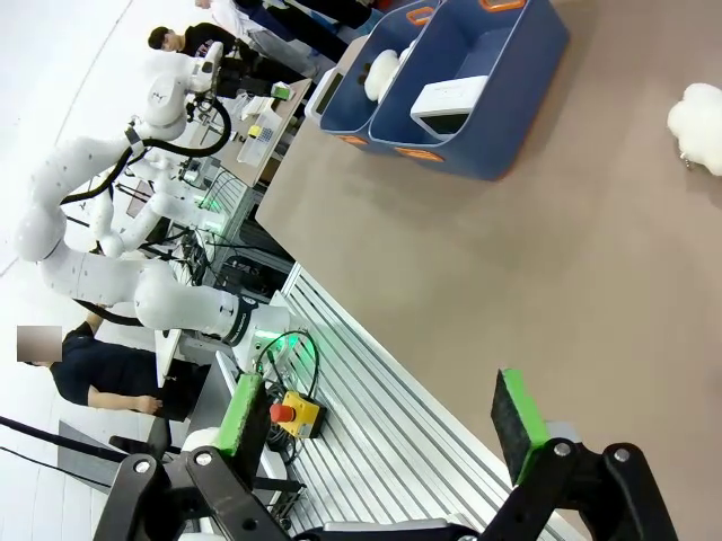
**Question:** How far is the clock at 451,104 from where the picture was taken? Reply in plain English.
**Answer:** 433 millimeters or so.

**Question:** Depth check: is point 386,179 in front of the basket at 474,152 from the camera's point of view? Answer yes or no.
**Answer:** no

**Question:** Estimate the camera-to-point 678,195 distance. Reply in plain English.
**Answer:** Estimated at 274 millimeters.

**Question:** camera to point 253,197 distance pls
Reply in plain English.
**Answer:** It's about 1793 millimeters away.

